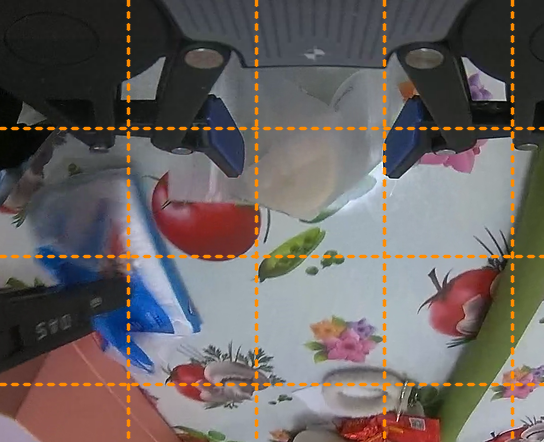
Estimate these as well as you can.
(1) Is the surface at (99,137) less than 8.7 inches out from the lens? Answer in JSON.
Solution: {"estimate": true}
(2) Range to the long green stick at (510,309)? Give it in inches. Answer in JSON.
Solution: {"estimate_in": 8}
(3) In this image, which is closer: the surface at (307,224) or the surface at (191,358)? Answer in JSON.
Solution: {"estimate": "surface at (307,224)"}
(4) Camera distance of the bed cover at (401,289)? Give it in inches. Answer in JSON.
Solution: {"estimate_in": 9}
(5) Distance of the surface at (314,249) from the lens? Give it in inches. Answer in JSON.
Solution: {"estimate_in": 9}
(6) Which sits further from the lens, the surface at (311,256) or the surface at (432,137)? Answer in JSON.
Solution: {"estimate": "surface at (311,256)"}
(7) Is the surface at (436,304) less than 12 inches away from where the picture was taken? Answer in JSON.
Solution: {"estimate": true}
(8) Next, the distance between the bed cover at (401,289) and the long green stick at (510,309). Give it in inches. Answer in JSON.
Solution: {"estimate_in": 3}
